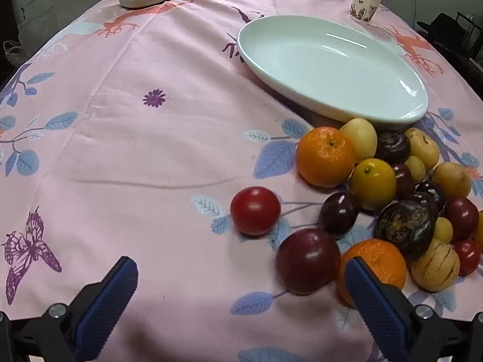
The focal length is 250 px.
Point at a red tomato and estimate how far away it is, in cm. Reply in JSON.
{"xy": [256, 205], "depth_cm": 15.7}
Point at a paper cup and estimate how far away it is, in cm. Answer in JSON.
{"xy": [366, 2], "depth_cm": 40.3}
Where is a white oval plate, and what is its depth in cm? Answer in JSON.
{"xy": [325, 66], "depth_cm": 29.6}
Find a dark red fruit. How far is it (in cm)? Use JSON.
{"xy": [309, 255], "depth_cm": 13.2}
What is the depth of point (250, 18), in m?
0.38
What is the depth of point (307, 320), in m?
0.13
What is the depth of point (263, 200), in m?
0.16
